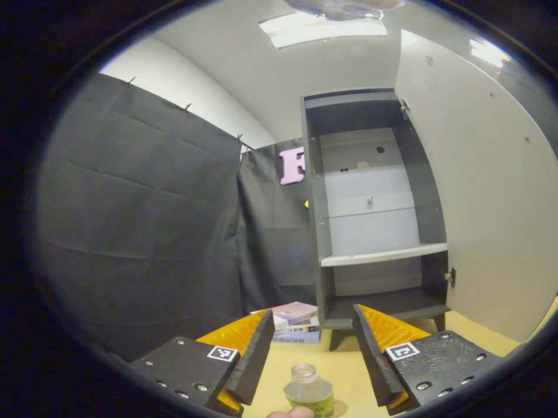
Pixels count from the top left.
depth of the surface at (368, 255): 11.2 cm
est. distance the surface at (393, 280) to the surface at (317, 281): 10.6 cm
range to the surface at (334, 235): 18.9 cm
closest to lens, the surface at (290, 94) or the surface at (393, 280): the surface at (393, 280)
